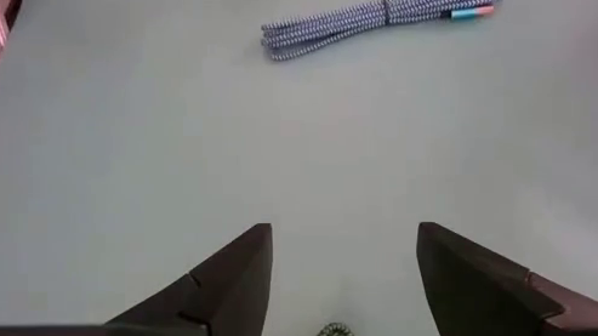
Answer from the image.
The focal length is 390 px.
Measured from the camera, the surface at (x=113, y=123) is 0.258 meters away.
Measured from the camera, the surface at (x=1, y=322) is 0.212 meters away.
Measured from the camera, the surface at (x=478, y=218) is 0.196 meters away.
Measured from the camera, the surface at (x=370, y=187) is 0.213 meters away.
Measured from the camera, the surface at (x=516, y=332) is 0.063 meters away.
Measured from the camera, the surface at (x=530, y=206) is 0.195 meters away.
